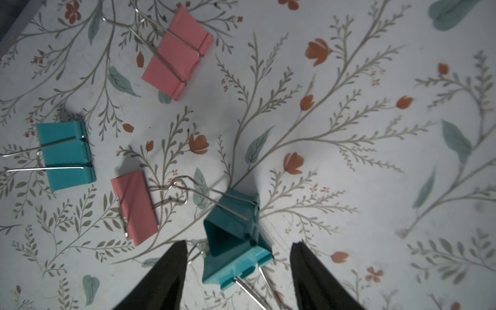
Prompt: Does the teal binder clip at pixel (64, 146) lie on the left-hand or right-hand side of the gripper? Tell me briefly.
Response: From what I can see, left.

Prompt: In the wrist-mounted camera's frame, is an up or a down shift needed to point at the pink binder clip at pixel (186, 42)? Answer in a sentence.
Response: Head up to aim at the pink binder clip at pixel (186, 42).

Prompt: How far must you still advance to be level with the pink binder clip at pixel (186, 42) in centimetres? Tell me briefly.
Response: About 7.4 centimeters along the axis.

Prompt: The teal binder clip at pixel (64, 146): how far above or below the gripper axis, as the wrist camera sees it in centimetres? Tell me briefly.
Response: Looks like 2.8 centimeters up.

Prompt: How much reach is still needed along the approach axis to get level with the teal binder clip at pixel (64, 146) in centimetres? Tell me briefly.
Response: About 6.4 centimeters.

